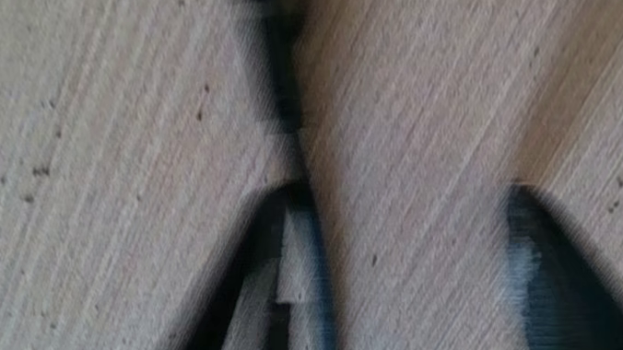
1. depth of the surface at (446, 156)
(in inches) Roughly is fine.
5 in from the camera.
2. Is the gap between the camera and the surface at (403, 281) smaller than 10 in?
yes
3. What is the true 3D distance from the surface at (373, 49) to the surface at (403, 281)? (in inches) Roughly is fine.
Around 2 in, point to point.
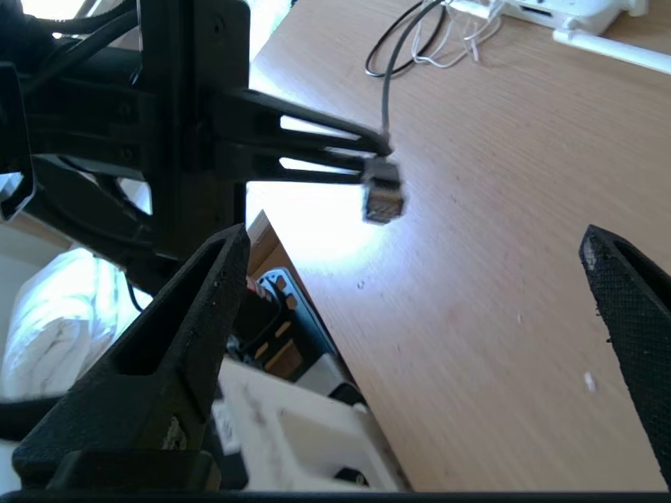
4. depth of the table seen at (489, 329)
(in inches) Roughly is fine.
16 in from the camera.
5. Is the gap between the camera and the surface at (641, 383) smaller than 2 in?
no
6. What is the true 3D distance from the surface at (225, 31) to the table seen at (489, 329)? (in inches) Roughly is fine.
Around 13 in, point to point.
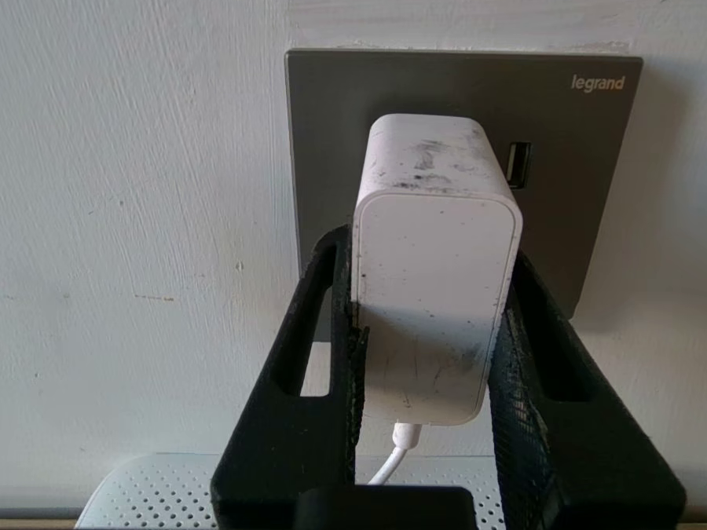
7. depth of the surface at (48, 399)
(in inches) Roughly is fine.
8 in from the camera.
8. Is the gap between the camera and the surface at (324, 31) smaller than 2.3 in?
no
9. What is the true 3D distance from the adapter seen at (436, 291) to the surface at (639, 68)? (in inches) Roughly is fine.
Around 3 in, point to point.
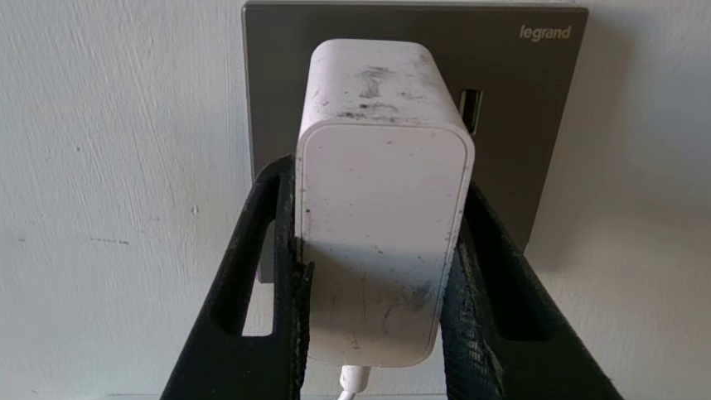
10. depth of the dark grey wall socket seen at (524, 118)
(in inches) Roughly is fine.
6 in from the camera.
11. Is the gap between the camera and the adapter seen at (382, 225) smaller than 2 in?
no
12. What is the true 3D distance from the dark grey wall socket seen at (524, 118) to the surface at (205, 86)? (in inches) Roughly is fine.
Around 4 in, point to point.
